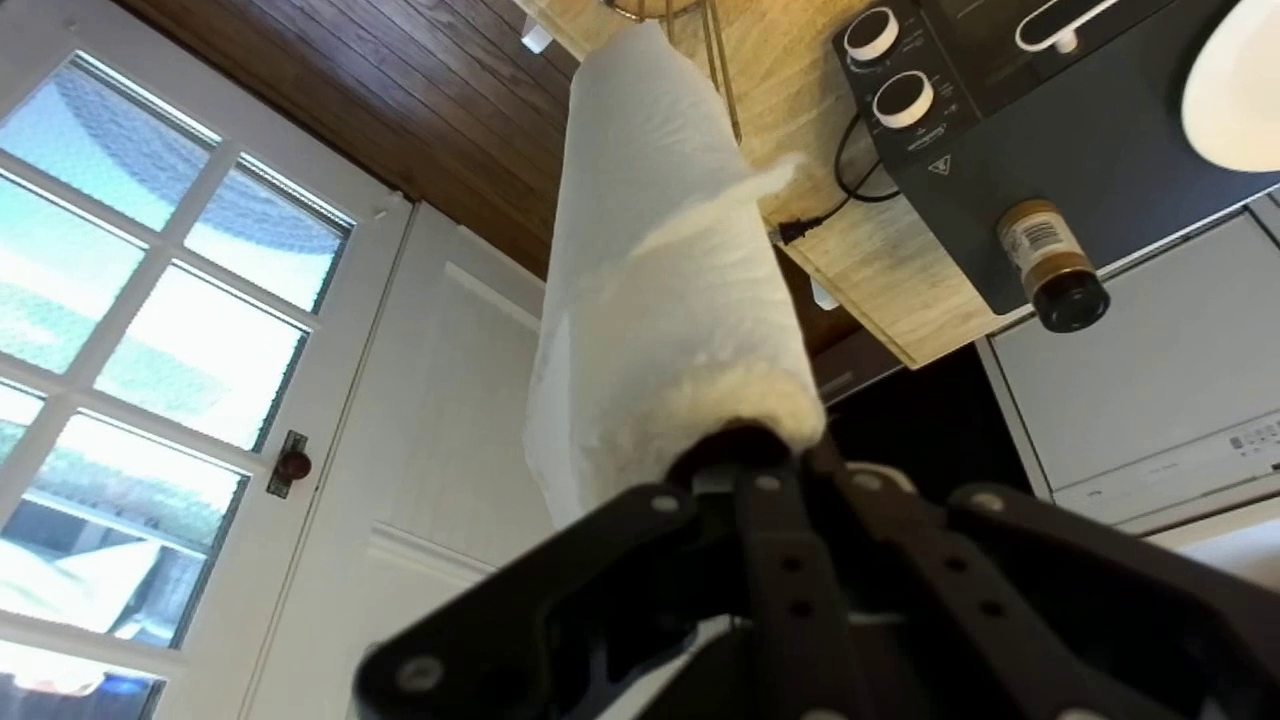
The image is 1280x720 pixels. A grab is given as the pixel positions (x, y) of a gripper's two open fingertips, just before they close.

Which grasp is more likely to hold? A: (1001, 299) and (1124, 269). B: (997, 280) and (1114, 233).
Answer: A

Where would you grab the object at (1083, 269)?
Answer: [[1013, 303], [1111, 261]]

